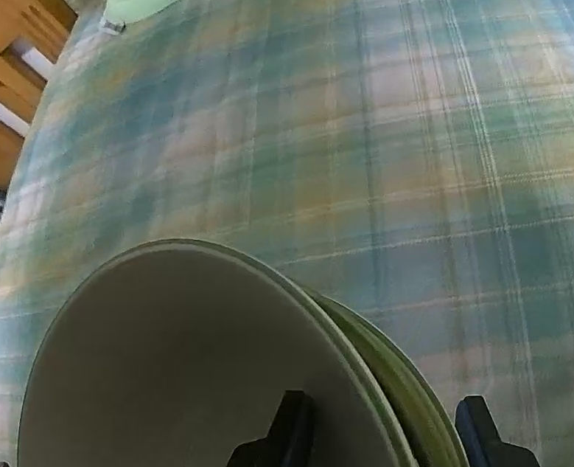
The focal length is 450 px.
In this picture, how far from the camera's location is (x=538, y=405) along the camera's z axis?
148 mm

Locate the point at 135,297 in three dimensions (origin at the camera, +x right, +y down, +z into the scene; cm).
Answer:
(-3.8, 1.5, 10.8)

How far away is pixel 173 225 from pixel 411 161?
0.139m

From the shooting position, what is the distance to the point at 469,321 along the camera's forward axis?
0.570 feet

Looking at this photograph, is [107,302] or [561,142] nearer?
[107,302]

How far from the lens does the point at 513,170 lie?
193mm

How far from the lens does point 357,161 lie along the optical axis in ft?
0.750

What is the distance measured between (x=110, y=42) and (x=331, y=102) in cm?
29.1

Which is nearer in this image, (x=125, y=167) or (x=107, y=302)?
(x=107, y=302)

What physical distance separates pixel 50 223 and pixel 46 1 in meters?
0.402

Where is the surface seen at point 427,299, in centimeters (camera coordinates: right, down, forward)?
(6.0, 2.8, 18.5)

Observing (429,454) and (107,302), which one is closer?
(429,454)

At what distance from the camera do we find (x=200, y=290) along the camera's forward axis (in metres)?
0.100

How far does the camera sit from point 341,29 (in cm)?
27.8

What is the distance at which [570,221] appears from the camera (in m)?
0.172

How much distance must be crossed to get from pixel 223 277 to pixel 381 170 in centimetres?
15.0

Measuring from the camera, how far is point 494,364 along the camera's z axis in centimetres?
16.2

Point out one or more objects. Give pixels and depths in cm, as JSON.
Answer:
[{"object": "checked tablecloth", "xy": [424, 81], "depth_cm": 23.4}]
